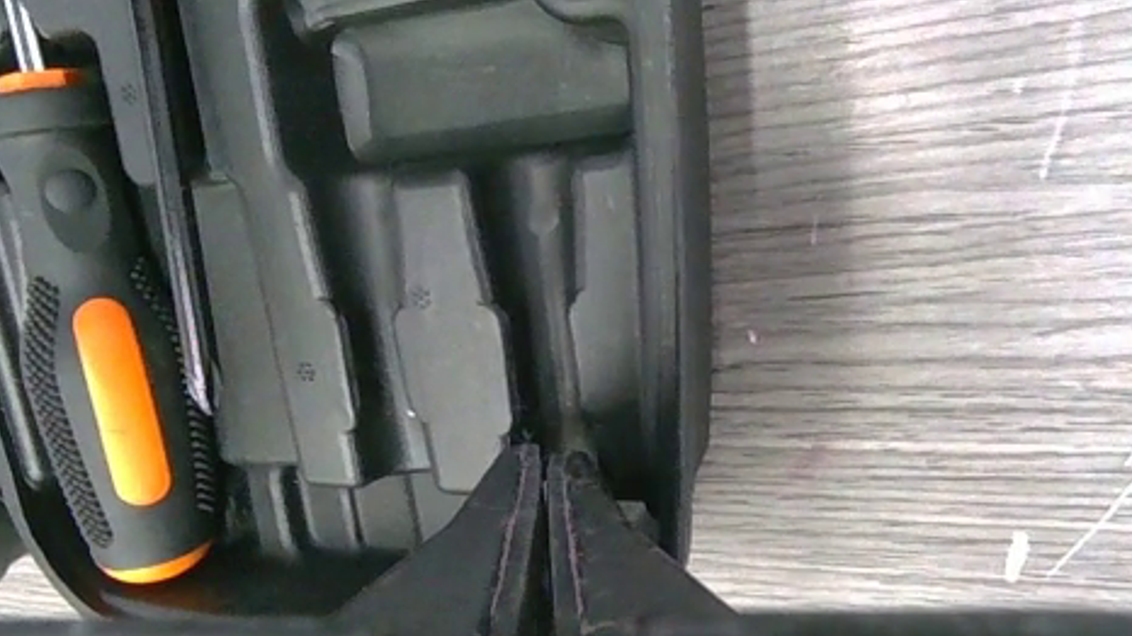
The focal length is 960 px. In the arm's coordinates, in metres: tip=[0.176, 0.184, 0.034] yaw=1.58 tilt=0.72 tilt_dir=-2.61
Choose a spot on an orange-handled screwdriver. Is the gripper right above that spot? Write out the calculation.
Orange-handled screwdriver: at (122, 430)
Spot straight below the gripper: (555, 458)
Gap right in the image ≈ -0.081 m
Gap up in the image ≈ -0.002 m
Image right, in the arm's axes = (cos(yaw), sin(yaw)) = (cos(1.58), sin(1.58)) = (-0.009, 1.000)
Image up, in the arm's axes = (-sin(yaw), cos(yaw)) = (-1.000, -0.009)
Move = gap right · image right + gap up · image up = -0.081 · (-0.009, 1.000) + (-0.002) · (-1.000, -0.009) = (0.003, -0.081) m
New position = tip + move = (0.176, 0.184) + (0.003, -0.081) = (0.179, 0.103) m
Distance to move = √(0.003² + (-0.081)²) = 0.081 m
Lined up (within 0.02 m)? 0.081 ≥ 0.02, so no
